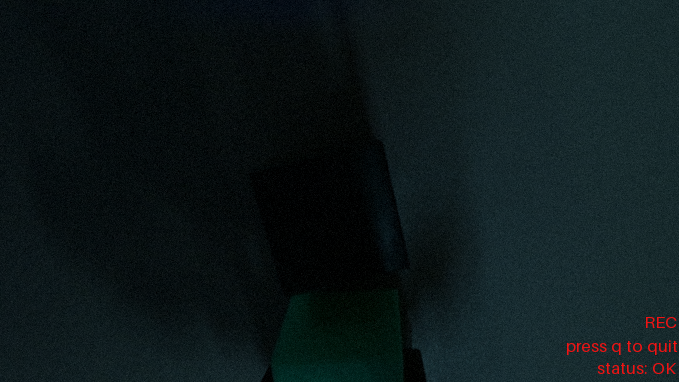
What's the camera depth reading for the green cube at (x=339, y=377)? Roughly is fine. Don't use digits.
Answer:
Thirteen centimetres
